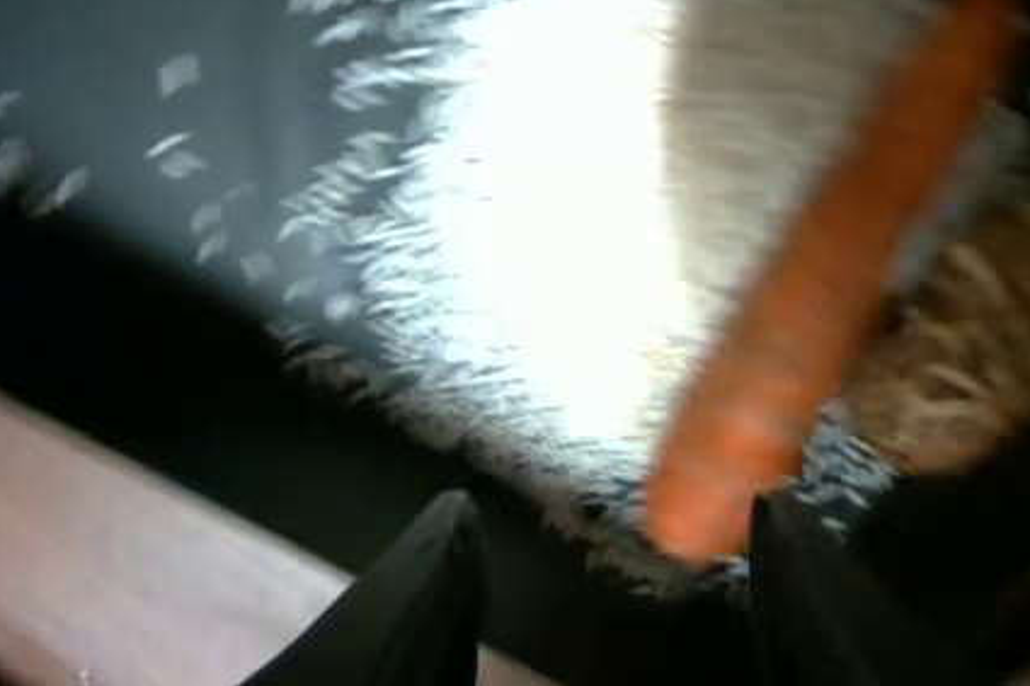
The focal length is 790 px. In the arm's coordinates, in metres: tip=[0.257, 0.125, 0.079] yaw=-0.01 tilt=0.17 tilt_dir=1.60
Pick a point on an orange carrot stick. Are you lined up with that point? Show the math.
Orange carrot stick: pixel (827, 253)
Where the gripper would land: (613, 294)
Offset right in the picture ≈ 0.045 m
Offset up in the picture ≈ 0.012 m
Picture right, in the arm's axes = (cos(yaw), sin(yaw)) = (cos(-0.01), sin(-0.01)) = (1.000, -0.010)
Picture up, in the arm's axes = (-sin(yaw), cos(yaw)) = (0.010, 1.000)
Move = offset right × picture right + offset up × picture up = 0.045 × (1.000, -0.010) + 0.012 × (0.010, 1.000) = (0.045, 0.012) m
New position = tip + move = (0.257, 0.125) + (0.045, 0.012) = (0.302, 0.137) m
Length of the move = √(0.045² + 0.012²) = 0.047 m
Lined up (within 0.02 m)? 0.047 ≥ 0.02, so no
